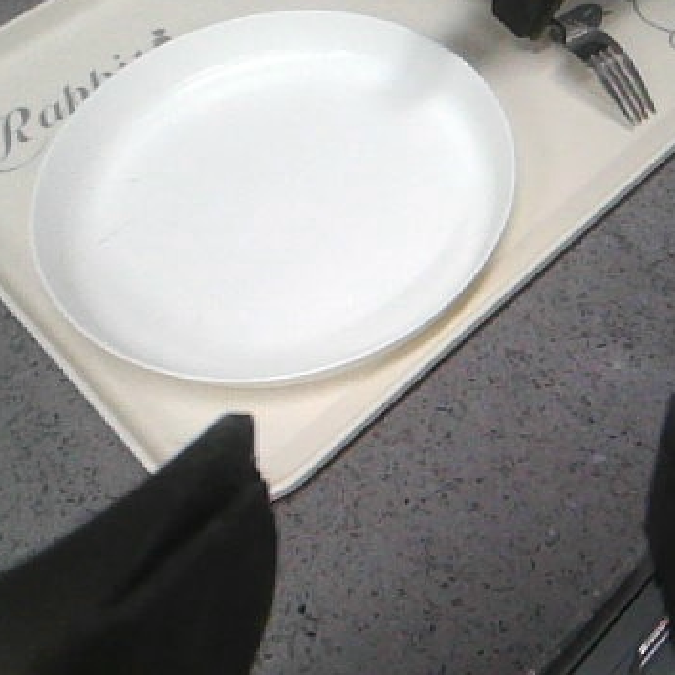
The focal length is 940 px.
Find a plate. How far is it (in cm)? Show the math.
Position in the image: (283, 190)
Opposite edges: (35, 197), (511, 197)
Apparent size = 511 - 35 = 476 px
Physical size ≈ 18.1 cm
Depth = focal length × physical size / apparent size = 940 × 18.1 / 476 = 35.7 cm
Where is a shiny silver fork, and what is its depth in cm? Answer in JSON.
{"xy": [576, 31], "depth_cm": 41.8}
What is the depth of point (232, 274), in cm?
35.2
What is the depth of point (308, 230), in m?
0.363
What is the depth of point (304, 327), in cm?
33.7
